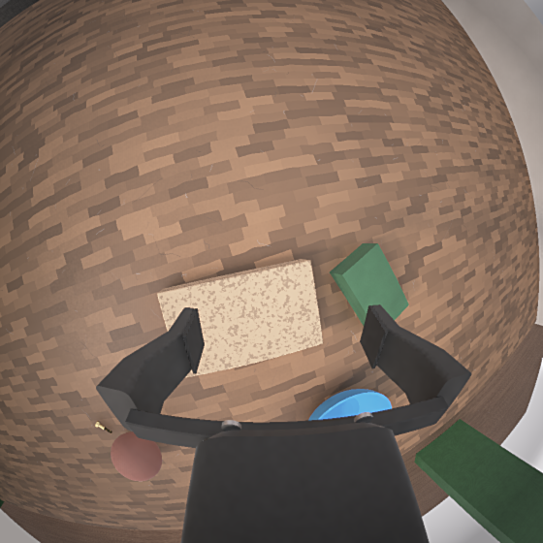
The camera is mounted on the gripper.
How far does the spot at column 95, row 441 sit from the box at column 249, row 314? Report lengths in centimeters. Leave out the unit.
29.8
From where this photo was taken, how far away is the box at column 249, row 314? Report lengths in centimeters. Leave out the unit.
21.6
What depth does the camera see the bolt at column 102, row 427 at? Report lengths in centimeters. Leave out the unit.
21.2
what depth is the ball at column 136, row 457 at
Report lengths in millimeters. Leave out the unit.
180
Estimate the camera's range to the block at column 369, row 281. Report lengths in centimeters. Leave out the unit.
23.8
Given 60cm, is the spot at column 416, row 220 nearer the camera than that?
yep
